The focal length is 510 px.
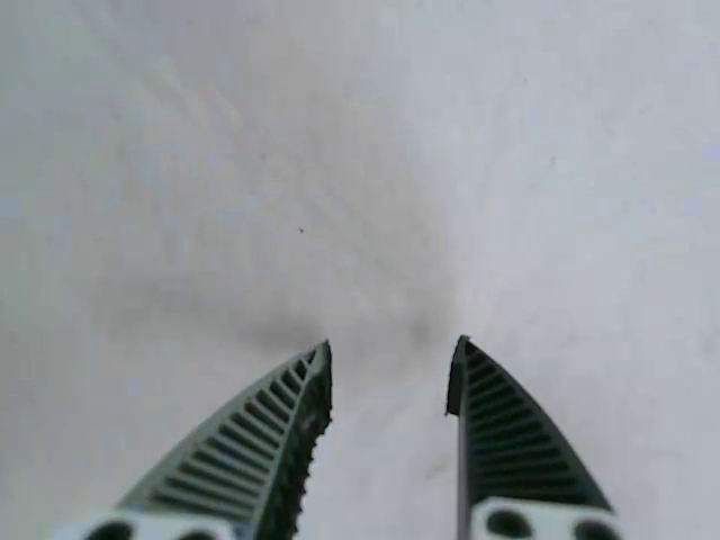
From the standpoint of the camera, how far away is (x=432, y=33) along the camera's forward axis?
0.134 meters

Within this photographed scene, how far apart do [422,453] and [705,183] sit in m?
0.114

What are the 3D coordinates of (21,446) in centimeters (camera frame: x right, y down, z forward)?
(-9.9, 5.1, 14.9)

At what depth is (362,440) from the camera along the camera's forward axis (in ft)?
0.499

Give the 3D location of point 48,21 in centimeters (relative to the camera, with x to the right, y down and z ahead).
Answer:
(-8.1, -6.5, 13.2)

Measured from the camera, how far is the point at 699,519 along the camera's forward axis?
16.2 centimetres

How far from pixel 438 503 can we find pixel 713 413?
0.294ft

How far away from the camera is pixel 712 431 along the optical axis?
15.7 cm

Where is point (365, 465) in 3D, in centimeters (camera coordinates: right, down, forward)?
(0.1, 5.8, 15.2)

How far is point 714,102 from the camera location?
14.2 cm

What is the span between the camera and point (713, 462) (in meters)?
0.159

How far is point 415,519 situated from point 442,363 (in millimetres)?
49

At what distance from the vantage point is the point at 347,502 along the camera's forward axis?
153 mm

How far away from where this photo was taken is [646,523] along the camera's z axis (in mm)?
162

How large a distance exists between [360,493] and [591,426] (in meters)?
0.073

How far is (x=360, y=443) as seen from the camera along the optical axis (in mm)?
152

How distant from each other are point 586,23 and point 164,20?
112 mm

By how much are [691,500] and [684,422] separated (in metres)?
0.026
